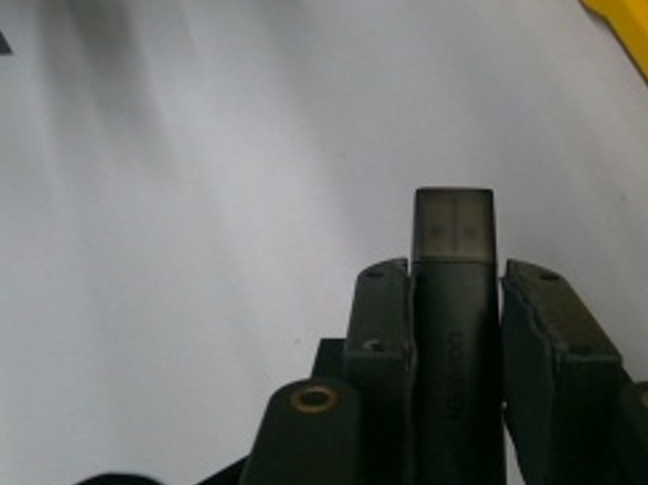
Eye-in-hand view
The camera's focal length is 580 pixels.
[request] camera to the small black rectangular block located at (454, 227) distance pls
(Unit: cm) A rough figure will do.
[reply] Its depth is about 10 cm.
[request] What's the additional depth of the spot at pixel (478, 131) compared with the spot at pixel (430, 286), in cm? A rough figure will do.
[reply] Approximately 13 cm.
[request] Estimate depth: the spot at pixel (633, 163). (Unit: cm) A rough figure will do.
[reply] Roughly 20 cm from the viewpoint.
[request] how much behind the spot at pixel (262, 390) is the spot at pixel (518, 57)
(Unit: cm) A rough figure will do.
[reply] 3 cm farther.
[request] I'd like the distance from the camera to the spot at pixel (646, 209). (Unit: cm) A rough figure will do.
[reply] About 19 cm from the camera.
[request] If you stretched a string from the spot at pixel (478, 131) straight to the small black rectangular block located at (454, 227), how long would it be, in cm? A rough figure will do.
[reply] About 13 cm, straight-line.
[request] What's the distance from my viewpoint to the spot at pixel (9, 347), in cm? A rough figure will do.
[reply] The depth is 22 cm.
